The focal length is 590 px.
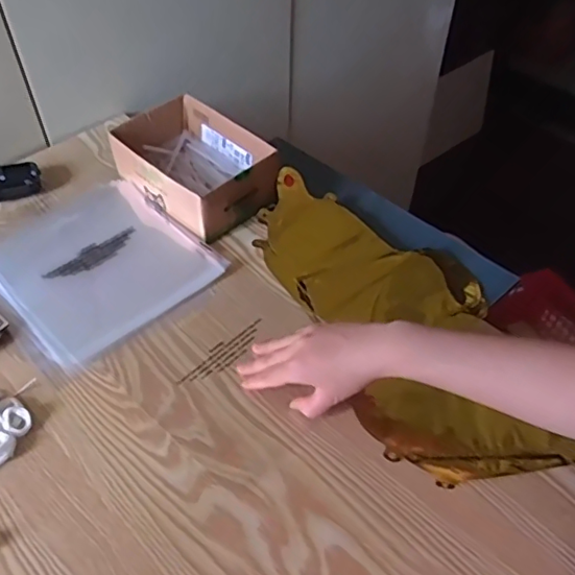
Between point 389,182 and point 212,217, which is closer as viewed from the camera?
point 212,217

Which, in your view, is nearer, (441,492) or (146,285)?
(441,492)

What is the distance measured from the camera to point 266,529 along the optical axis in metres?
0.472

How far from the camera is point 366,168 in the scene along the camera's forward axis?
219.5 cm

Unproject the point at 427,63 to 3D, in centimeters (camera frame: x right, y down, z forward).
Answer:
(41.2, -66.2, 184.8)

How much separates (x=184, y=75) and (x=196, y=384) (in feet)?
2.113

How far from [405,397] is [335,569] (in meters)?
0.206

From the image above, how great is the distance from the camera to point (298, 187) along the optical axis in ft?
2.482

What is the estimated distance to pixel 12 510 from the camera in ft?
1.566

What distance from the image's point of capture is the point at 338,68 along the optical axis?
188.5 cm

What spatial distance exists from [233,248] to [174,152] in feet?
0.572

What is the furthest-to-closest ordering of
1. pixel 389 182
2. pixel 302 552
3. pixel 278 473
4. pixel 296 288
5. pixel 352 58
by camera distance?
pixel 389 182
pixel 352 58
pixel 296 288
pixel 278 473
pixel 302 552

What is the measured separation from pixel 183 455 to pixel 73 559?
12.3 cm

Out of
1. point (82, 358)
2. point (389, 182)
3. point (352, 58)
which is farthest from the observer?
point (389, 182)

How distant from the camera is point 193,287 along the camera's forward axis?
0.655 m

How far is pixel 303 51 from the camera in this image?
1.802 m

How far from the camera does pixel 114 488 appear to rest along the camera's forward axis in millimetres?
493

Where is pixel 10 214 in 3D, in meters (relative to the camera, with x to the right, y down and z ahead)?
(-0.352, -0.093, 0.745)

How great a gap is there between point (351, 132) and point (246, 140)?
1.416 meters

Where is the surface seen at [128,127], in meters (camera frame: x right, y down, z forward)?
(-0.204, -0.204, 0.769)

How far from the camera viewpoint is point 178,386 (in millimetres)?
567

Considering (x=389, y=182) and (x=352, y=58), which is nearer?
(x=352, y=58)

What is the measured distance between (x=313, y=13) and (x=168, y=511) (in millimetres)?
1605
